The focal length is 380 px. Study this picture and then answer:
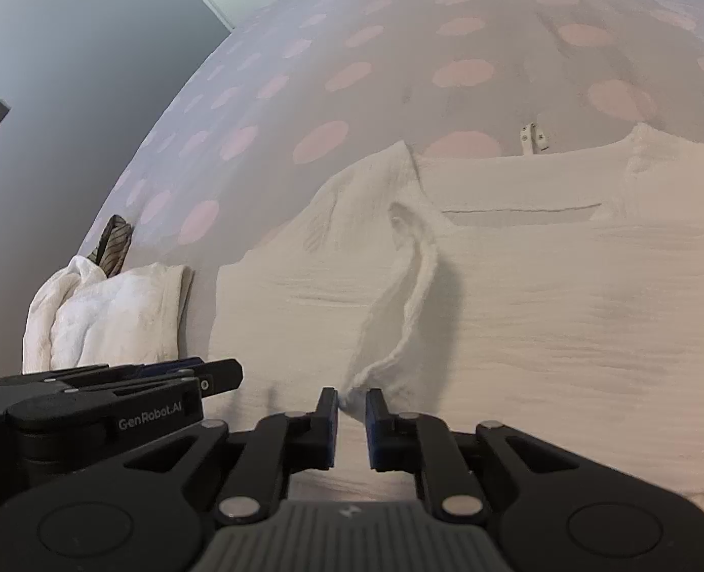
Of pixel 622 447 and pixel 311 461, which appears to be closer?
pixel 311 461

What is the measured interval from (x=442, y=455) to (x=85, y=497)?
0.073 m

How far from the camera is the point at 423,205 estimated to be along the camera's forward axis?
0.296m

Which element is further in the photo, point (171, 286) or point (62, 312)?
point (62, 312)

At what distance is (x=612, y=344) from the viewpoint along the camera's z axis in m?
0.184

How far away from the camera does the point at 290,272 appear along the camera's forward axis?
0.321 meters

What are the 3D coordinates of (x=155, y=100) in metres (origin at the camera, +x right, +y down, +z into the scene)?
(-1.067, -1.025, 1.695)

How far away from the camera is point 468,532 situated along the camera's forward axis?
47mm

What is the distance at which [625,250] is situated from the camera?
202 mm

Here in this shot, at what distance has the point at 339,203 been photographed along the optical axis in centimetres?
32.3

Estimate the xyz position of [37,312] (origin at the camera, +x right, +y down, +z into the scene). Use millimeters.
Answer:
(-519, 34, 466)

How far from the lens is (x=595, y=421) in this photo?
0.168 m

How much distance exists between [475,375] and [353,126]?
31.6 cm

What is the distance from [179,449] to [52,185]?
182.6cm

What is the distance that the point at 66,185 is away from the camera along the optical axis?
132.1cm

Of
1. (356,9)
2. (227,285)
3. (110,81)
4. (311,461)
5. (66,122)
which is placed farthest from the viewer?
(110,81)

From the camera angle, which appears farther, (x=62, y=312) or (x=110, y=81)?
(x=110, y=81)

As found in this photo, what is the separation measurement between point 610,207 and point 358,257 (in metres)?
0.199

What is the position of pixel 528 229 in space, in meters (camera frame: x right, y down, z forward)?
(0.122, -0.041, 0.243)

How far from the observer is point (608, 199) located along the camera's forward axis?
0.745 ft

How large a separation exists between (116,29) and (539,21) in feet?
6.915

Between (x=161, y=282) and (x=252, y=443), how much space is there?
0.366m

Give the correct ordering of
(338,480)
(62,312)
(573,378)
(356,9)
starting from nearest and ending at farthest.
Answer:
(573,378), (338,480), (62,312), (356,9)
